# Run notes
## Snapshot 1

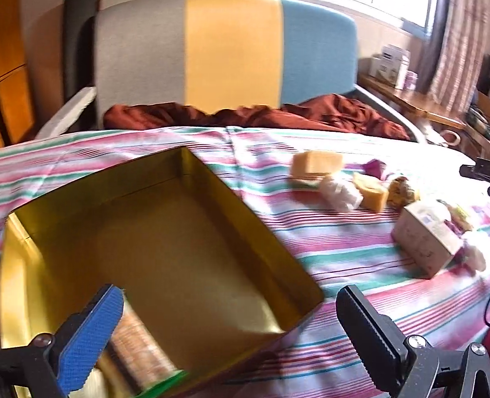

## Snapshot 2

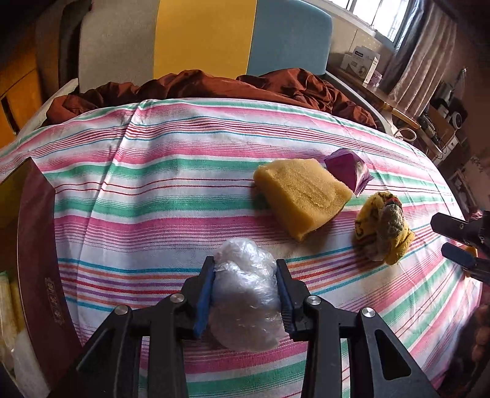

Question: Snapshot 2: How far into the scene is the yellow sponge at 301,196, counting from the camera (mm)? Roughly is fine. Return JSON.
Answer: {"result_mm": 131}

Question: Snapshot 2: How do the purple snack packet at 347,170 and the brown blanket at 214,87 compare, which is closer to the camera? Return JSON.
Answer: {"result": "purple snack packet"}

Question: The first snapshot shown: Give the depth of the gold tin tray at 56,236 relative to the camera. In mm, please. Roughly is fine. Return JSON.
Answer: {"result_mm": 266}

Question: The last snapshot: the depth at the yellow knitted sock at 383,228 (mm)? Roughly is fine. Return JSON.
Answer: {"result_mm": 128}

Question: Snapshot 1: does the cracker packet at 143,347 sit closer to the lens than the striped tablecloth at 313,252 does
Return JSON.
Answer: {"result": true}

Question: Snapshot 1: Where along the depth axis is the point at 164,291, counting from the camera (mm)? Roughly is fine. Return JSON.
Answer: {"result_mm": 235}

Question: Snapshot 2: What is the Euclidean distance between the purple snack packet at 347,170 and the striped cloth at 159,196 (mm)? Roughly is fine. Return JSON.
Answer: {"result_mm": 190}

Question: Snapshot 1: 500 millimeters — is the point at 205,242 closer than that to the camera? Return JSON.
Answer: {"result": true}

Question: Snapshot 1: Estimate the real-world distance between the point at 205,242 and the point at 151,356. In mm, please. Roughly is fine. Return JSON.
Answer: {"result_mm": 146}

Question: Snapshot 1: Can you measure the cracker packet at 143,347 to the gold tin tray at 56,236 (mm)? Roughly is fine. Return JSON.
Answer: {"result_mm": 208}

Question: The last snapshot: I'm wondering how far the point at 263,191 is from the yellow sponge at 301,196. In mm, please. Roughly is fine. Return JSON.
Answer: {"result_mm": 34}

